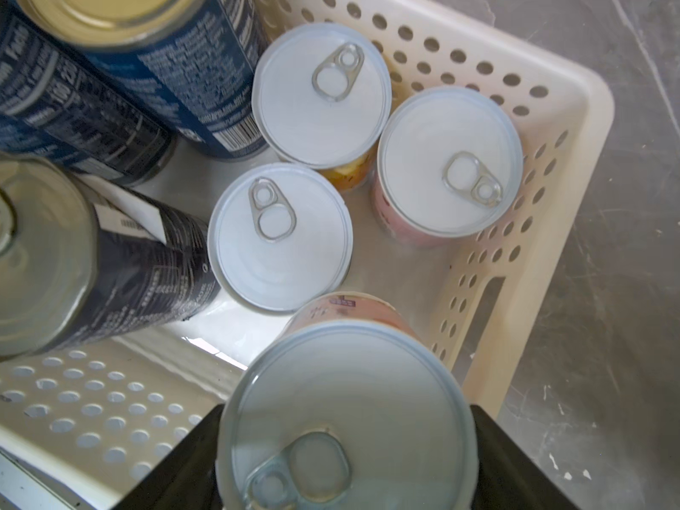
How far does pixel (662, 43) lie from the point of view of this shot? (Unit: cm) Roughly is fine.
22cm.
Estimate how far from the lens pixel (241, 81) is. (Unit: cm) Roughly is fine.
15cm.
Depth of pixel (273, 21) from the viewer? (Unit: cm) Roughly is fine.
18cm.
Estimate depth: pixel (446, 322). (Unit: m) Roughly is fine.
0.19m.
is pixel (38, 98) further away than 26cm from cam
No.
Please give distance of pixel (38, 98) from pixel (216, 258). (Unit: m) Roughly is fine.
0.10m.
